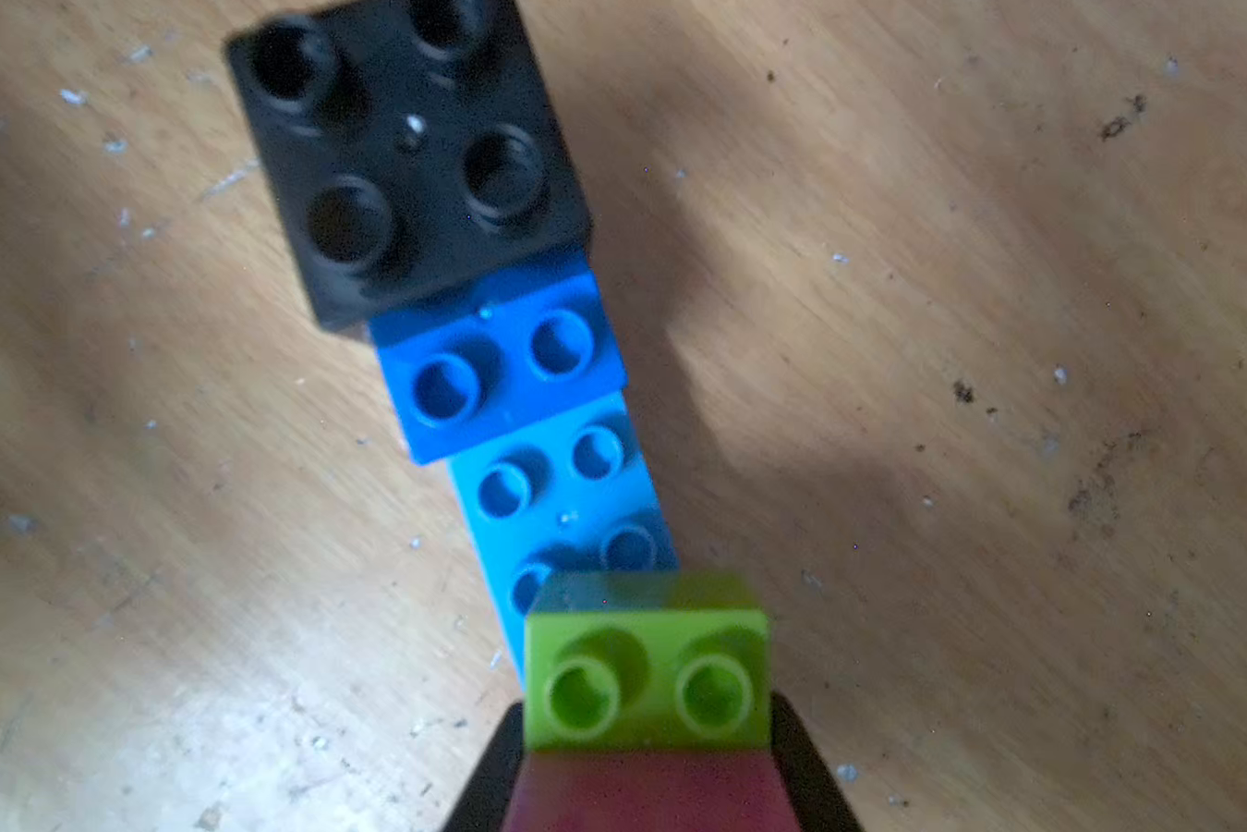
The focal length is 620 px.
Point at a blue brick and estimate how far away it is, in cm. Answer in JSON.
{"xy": [502, 351], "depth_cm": 8.7}
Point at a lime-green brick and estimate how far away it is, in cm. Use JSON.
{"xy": [644, 648], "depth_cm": 7.2}
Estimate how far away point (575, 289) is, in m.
0.089
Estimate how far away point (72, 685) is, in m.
0.115
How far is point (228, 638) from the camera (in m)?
0.118
